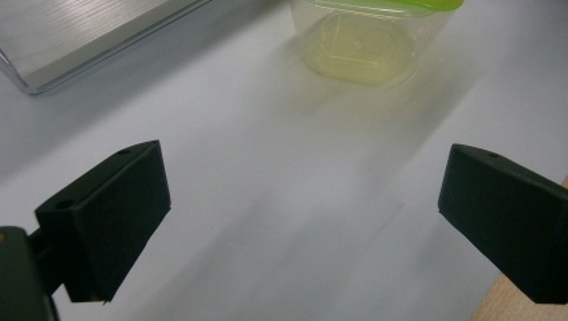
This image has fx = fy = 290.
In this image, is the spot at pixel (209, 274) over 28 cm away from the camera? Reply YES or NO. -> NO
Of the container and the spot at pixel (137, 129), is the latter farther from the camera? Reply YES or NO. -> NO
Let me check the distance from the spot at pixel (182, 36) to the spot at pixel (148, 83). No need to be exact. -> 5 cm
